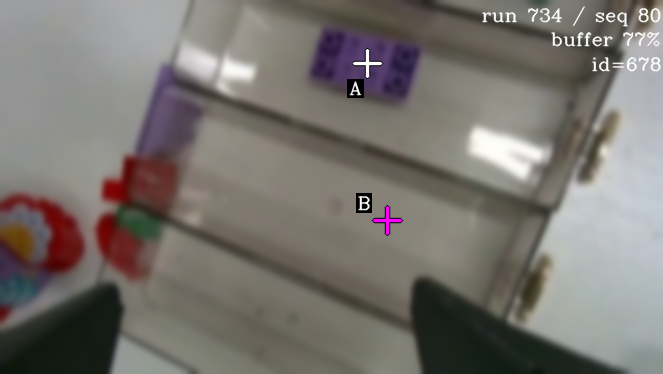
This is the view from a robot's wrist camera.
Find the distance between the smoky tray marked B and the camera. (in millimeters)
333
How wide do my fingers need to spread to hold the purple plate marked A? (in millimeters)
35
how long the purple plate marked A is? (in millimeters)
64
